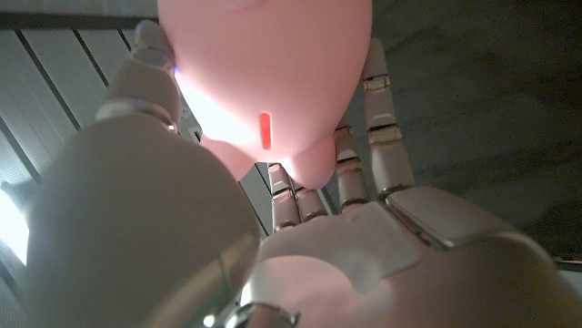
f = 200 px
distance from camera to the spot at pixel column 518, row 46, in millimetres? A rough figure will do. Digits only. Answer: 393
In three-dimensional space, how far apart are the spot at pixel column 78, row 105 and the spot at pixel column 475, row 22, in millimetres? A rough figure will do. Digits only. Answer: 1229
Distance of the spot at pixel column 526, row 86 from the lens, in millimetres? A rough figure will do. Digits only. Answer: 403
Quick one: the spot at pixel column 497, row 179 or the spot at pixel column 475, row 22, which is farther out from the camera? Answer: spot at pixel column 497, row 179
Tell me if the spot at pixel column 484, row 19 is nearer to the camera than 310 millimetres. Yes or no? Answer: no
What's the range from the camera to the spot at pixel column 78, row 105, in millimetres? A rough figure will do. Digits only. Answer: 766
